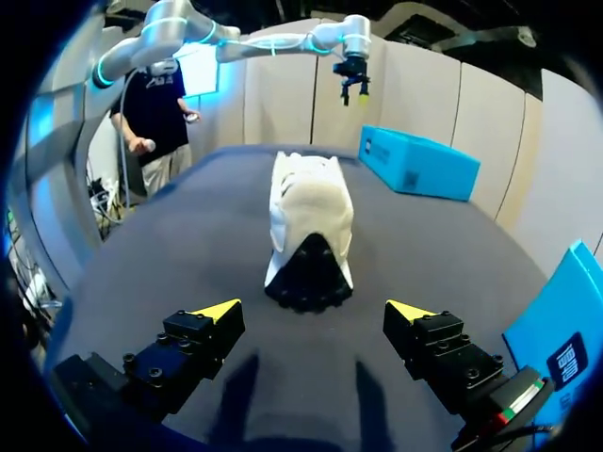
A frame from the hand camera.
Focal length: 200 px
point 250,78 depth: 56.7 inches
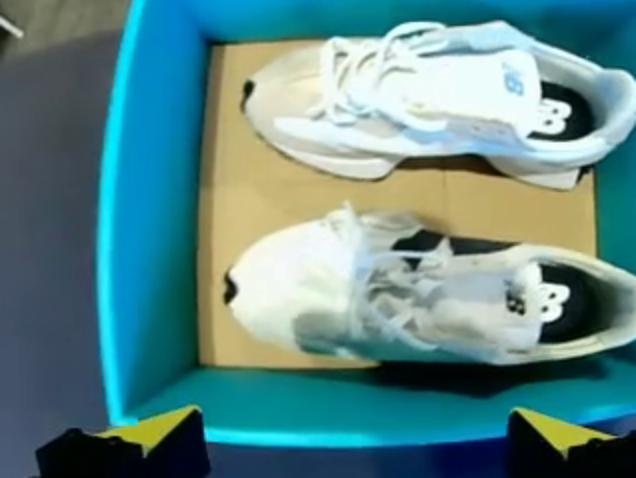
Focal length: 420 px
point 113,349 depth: 8.1 inches
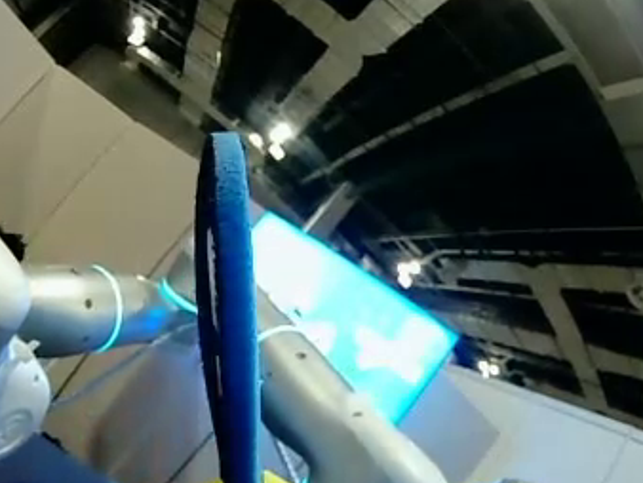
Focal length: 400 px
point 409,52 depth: 147.1 inches
